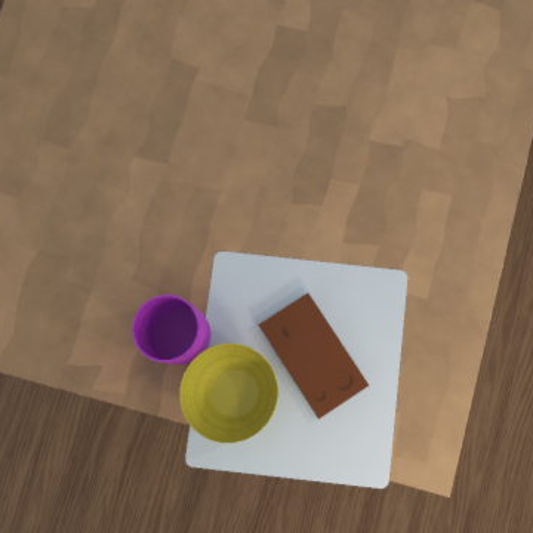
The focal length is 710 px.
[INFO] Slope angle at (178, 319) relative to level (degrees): 0
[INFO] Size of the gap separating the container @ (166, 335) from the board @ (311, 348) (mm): 75
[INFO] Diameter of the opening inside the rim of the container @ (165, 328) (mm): 89
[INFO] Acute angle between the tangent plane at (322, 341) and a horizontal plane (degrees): 0
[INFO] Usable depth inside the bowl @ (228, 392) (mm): 58
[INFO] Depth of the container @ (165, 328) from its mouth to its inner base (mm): 100
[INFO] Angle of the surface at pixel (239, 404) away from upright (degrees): 90
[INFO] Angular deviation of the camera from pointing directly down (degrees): 12
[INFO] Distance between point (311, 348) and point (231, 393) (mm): 139
